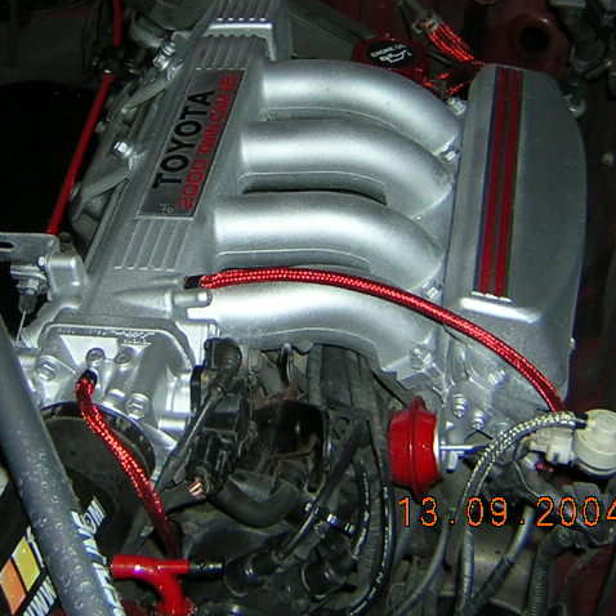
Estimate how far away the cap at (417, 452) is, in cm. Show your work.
Endpoints: (414, 401), (420, 493)
Physical size ~ 6.5 cm
Size in the image = sqrt((420 - 414)**2 + (493 - 401)**2) = 92 px
Focal length ~ 1370 px
Depth = focal length * physical size / size in the image = 1370 * 6.5 / 92 = 96.8 cm
